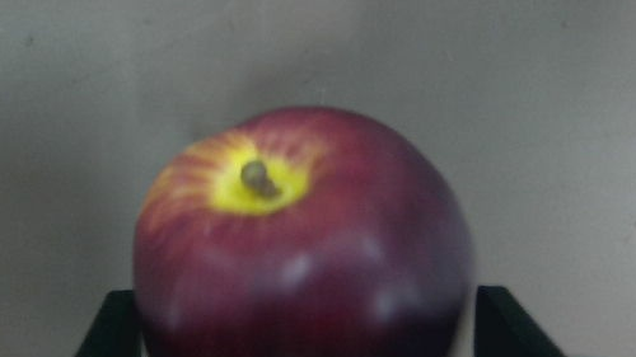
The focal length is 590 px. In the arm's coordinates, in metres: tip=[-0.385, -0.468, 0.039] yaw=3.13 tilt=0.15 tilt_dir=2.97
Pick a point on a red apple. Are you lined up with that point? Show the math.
Red apple: at (303, 250)
Going straight down, the gripper lands at: (303, 305)
Gap right in the picture ≈ 0.000 m
Gap up in the picture ≈ 0.017 m
Picture right, in the arm's axes = (cos(yaw), sin(yaw)) = (cos(3.13), sin(3.13)) = (-1.000, 0.012)
Picture up, in the arm's axes = (-sin(yaw), cos(yaw)) = (-0.012, -1.000)
Move = gap right * picture right + gap up * picture up = 0.000 * (-1.000, 0.012) + 0.017 * (-0.012, -1.000) = (0.000, -0.017) m
New position = tip + move = (-0.385, -0.468) + (0.000, -0.017) = (-0.385, -0.485) m
Distance to move = sqrt(0.000^2 + (-0.017)^2) = 0.017 m
Lined up (within 0.02 m)? 0.017 < 0.02, so yes
